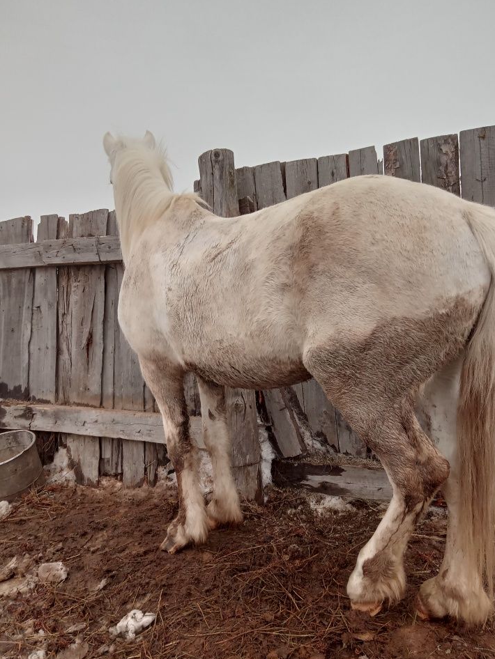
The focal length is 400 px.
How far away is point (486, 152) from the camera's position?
2.50 m

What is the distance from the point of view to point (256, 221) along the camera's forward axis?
1.85 metres

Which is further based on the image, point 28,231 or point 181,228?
point 28,231

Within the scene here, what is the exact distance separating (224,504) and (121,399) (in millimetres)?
1508

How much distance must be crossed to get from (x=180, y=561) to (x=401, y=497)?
4.57 ft

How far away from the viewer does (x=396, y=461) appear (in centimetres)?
154

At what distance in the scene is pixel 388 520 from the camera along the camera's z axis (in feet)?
5.29

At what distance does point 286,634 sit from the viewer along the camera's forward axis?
5.34ft

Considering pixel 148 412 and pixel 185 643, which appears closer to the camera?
pixel 185 643

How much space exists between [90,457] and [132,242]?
7.19 feet

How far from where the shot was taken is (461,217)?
1.48 metres

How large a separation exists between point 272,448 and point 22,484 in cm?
215

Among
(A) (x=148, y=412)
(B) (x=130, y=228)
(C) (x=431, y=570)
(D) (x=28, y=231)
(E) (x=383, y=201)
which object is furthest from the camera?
(D) (x=28, y=231)

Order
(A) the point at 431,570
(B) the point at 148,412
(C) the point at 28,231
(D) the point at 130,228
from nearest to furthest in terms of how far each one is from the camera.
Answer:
1. (A) the point at 431,570
2. (D) the point at 130,228
3. (B) the point at 148,412
4. (C) the point at 28,231

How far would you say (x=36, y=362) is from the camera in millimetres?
4029

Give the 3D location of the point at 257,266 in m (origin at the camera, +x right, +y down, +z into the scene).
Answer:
(0.04, -0.27, 1.71)

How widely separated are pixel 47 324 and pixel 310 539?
316 cm

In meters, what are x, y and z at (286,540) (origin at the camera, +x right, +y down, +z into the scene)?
(0.24, 1.30, 2.39)

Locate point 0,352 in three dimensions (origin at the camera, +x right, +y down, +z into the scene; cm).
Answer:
(-265, 25, 425)

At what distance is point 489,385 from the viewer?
151 centimetres

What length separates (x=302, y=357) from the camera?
1667 mm

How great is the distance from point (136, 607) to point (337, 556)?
3.56 feet
